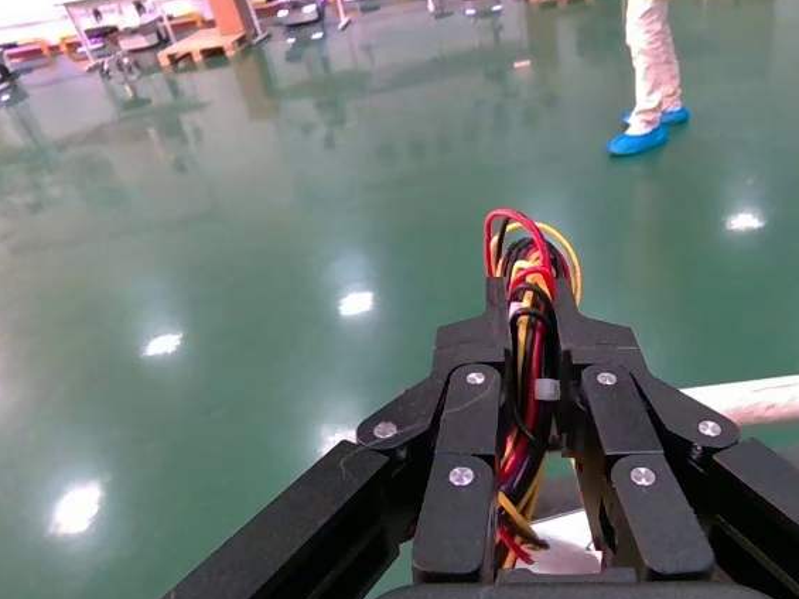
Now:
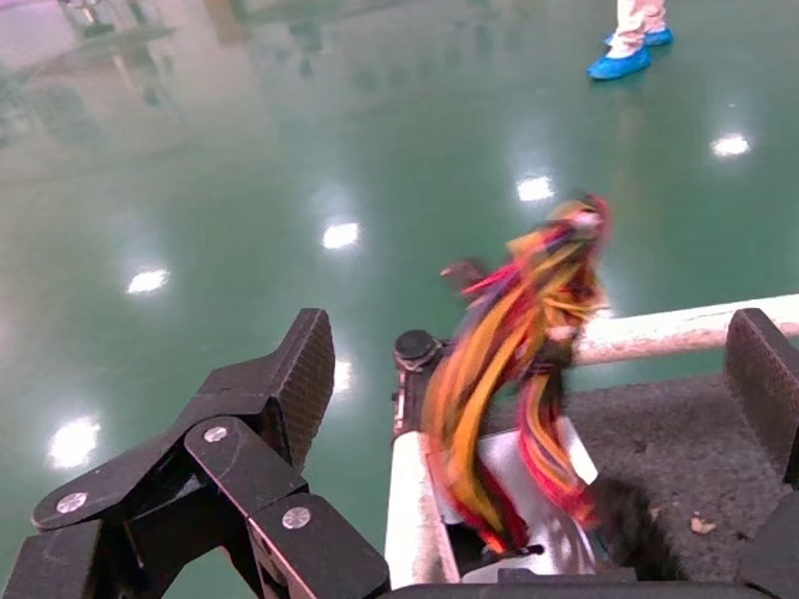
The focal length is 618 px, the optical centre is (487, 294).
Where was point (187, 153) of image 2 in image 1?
[212, 219]
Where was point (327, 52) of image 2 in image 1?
[351, 127]
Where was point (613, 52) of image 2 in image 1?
[631, 130]
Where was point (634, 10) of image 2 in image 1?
[651, 90]
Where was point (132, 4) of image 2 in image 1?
[169, 81]
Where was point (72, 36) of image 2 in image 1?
[111, 109]
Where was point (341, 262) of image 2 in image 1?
[358, 328]
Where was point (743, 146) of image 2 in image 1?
[761, 220]
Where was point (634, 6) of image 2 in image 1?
[651, 86]
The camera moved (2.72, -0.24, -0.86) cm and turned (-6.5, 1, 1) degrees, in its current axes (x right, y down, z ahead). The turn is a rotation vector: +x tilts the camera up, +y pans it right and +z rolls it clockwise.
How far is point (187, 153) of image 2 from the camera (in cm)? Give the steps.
Same point in image 1: (212, 219)
Lens distortion: small
Without the rotation = (212, 219) rotated by (6.5, -1, -1) degrees = (191, 151)
Parallax in x = 191 - 187 = 4 px, too small to triangulate
Estimated depth: about 286.7 cm
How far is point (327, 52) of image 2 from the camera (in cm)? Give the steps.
Same point in image 1: (351, 127)
Lens distortion: small
Without the rotation = (351, 127) rotated by (6.5, -1, -1) degrees = (331, 51)
Parallax in x = 331 - 327 = 4 px, too small to triangulate
Estimated depth: about 366.2 cm
